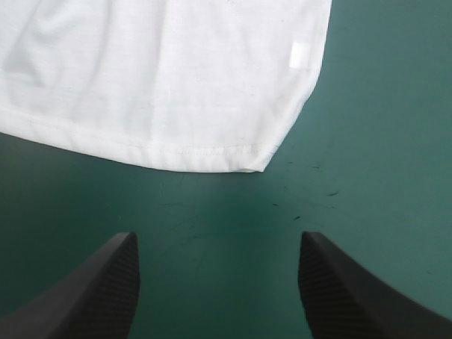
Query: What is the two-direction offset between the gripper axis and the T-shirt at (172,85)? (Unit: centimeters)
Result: 3.3 centimeters to the left, 2.7 centimeters up
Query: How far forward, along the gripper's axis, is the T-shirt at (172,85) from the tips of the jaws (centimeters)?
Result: ~19.0 centimeters
